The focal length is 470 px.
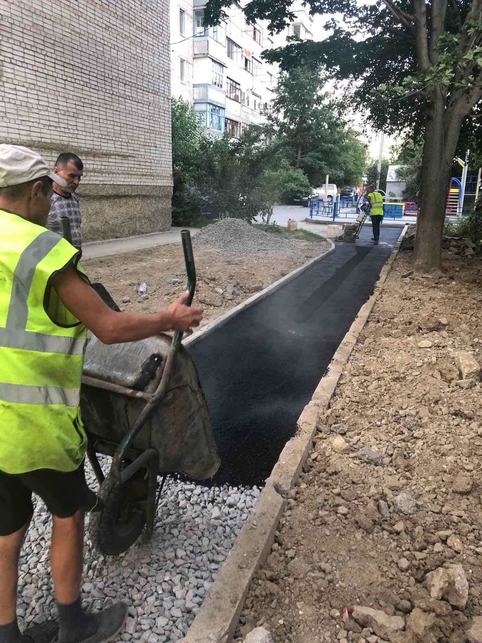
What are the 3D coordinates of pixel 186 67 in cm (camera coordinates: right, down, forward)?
(-386, -1787, 3338)

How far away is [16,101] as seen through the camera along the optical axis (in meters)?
11.0

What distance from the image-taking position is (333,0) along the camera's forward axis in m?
10.9

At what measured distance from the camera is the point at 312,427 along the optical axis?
3742mm

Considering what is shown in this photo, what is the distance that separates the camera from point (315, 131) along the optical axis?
49469mm

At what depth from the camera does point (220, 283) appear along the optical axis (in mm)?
8984

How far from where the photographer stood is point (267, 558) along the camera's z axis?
249cm

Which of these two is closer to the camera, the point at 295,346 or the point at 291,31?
the point at 295,346

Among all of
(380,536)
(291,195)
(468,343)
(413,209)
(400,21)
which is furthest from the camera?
(291,195)

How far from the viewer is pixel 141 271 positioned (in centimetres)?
1003

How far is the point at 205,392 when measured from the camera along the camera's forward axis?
473 centimetres

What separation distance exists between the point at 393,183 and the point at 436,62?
34.6m

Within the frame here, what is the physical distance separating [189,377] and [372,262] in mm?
11065

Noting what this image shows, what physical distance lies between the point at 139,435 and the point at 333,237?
16491mm

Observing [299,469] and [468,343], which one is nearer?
[299,469]

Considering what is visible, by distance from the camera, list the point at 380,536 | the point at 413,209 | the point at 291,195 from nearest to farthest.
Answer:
the point at 380,536
the point at 413,209
the point at 291,195

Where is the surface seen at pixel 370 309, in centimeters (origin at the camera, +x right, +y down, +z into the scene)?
(201, -19, 734)

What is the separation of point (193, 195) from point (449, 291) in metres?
13.6

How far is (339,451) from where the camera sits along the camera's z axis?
135 inches

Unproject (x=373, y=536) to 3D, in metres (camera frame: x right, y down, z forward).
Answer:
(0.73, 1.18, 2.61)

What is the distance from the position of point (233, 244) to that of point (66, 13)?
730 cm

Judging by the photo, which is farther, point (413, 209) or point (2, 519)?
point (413, 209)

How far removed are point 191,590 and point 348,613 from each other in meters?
0.73
